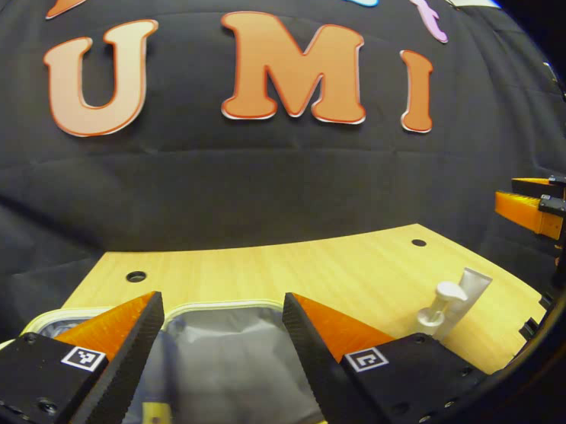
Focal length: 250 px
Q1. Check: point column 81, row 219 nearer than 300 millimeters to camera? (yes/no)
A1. No.

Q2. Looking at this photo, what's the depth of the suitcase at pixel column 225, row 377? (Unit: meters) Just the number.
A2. 0.273

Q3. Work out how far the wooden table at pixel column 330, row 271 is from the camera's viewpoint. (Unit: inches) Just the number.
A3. 23.8

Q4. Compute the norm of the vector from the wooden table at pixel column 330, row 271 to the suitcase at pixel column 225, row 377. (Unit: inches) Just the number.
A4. 15.6

